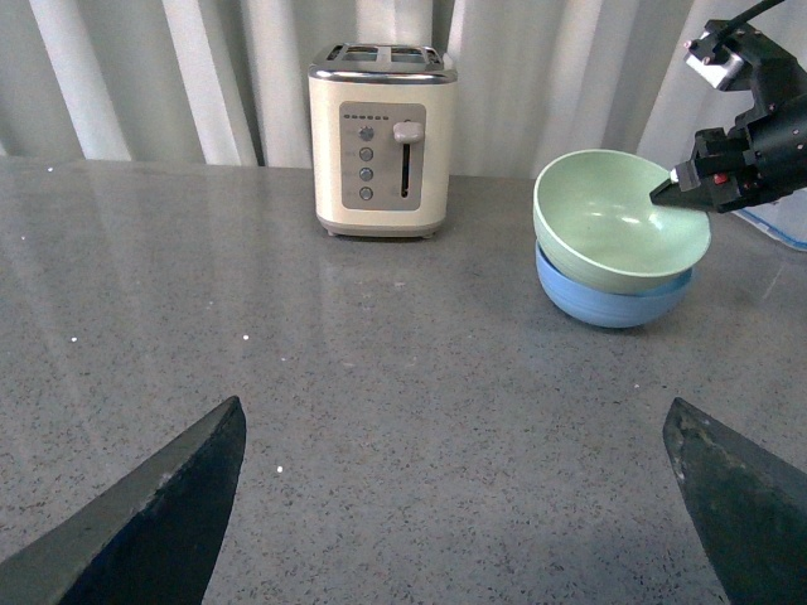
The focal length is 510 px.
Which one is the hand closer to, the cream toaster at (382, 97) or the blue bowl at (603, 309)? Answer in a sentence.
Answer:
That would be the blue bowl.
